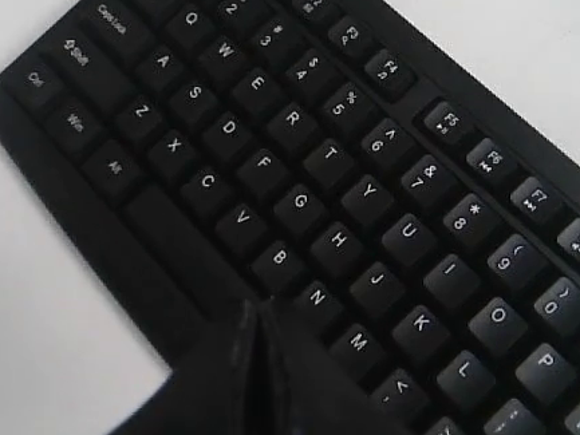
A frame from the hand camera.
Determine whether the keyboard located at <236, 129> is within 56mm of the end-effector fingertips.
No.
